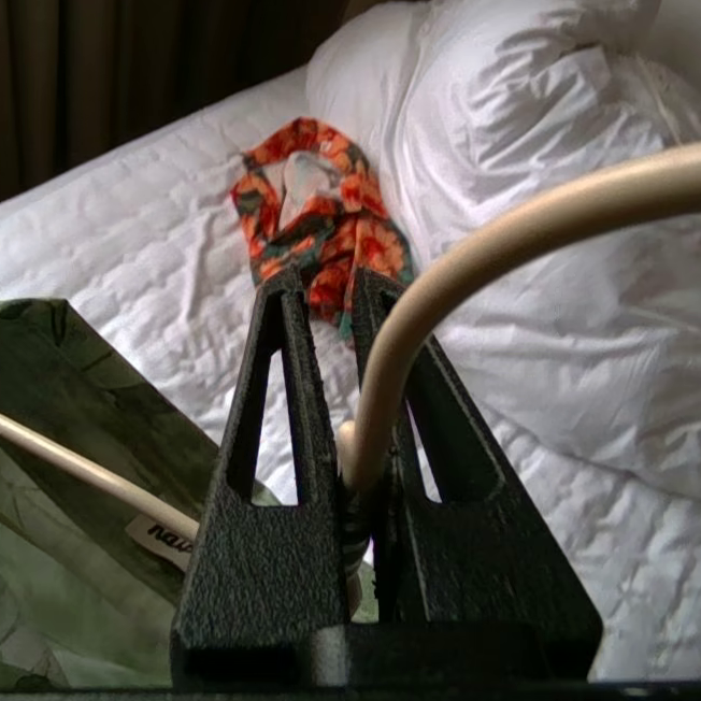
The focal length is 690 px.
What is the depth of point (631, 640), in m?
0.838
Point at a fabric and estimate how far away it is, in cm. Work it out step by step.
Location: (322, 231)
Endpoints: (250, 262), (381, 201)
Span in pixels = √((381 − 250)² + (262 − 201)²) = 145 px
True span ≈ 22.5 cm
Distance = focal length × true span ÷ span in pixels = 690 × 22.5 ÷ 145 = 107.1 cm
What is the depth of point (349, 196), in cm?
105.9
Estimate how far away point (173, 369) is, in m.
0.939
